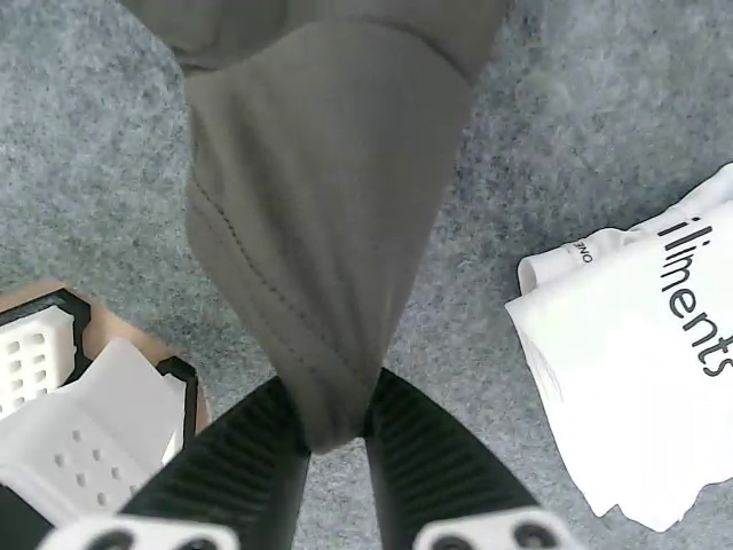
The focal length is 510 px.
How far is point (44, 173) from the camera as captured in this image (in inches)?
7.78

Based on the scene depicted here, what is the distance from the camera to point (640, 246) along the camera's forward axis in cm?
19.9

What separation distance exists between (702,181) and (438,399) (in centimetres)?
15.0

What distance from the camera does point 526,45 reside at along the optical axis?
7.60 inches

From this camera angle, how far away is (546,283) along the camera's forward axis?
20.4 cm

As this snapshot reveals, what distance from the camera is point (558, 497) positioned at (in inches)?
11.00

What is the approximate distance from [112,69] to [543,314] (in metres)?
0.183

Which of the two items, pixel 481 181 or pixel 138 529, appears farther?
pixel 481 181

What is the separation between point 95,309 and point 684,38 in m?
0.260

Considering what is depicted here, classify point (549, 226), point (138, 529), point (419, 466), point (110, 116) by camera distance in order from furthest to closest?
1. point (549, 226)
2. point (110, 116)
3. point (419, 466)
4. point (138, 529)

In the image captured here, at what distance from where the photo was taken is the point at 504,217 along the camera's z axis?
0.714 feet

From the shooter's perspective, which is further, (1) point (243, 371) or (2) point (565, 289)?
(1) point (243, 371)

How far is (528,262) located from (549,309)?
2.2 cm

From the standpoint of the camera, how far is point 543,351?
20.3 centimetres

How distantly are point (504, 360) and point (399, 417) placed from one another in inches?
5.83

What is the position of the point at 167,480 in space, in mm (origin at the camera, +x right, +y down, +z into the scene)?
(-34, 33, 84)

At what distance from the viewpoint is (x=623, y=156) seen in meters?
0.212

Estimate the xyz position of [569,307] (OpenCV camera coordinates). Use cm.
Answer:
(7.5, 1.3, 20.2)

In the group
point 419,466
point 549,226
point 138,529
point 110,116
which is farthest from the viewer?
point 549,226

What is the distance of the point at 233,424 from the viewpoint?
10.0 cm

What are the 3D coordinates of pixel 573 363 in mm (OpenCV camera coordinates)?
(79, 35, 208)

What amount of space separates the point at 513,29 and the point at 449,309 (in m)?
0.115

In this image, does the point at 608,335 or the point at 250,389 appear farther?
the point at 250,389
